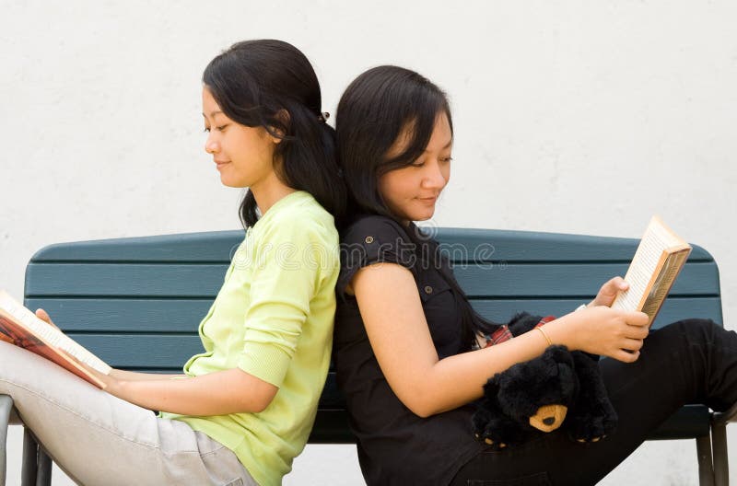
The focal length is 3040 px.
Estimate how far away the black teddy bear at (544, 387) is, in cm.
450.9
